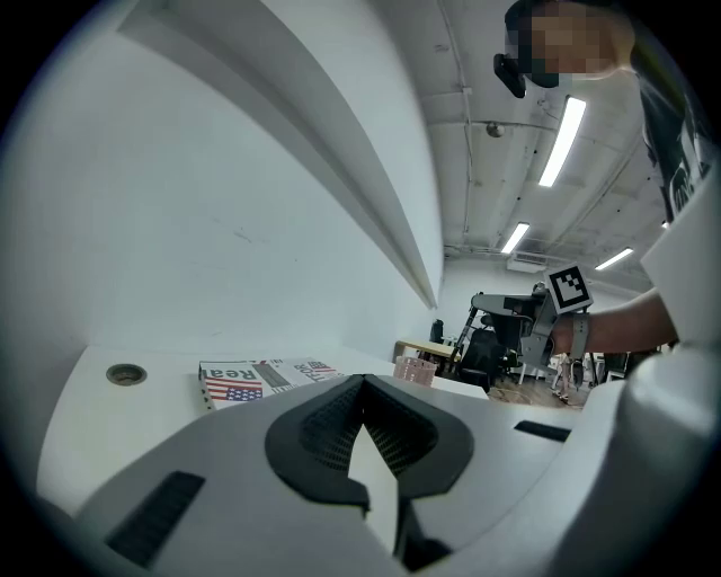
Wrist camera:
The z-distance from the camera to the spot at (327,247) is 24 inches.
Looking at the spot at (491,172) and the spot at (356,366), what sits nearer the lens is the spot at (356,366).
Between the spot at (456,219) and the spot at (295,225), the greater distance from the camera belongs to the spot at (456,219).
